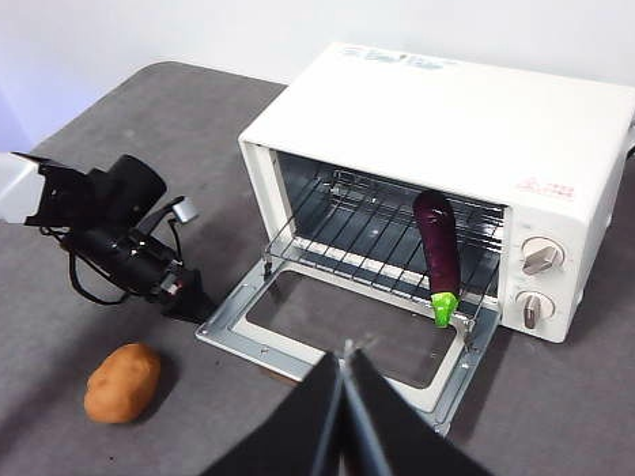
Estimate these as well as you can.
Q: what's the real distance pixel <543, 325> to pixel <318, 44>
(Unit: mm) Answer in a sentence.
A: Pixel <543, 325> and pixel <318, 44> are 607 mm apart.
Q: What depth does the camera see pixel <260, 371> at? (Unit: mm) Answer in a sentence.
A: From where the picture was taken, pixel <260, 371> is about 682 mm away.
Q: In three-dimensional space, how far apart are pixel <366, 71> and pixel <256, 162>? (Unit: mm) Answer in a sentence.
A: Measured point to point, pixel <366, 71> and pixel <256, 162> are 169 mm apart.
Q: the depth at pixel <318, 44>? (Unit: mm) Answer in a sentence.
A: The camera's distance to pixel <318, 44> comes out to 1003 mm.
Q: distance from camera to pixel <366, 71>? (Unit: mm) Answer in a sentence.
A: Pixel <366, 71> appears at a camera distance of 708 mm.
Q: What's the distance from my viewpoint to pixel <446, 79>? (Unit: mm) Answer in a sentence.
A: The camera is separated from pixel <446, 79> by 672 mm.
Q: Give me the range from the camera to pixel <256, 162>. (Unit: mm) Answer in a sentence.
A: Looking through the camera, pixel <256, 162> is about 670 mm away.
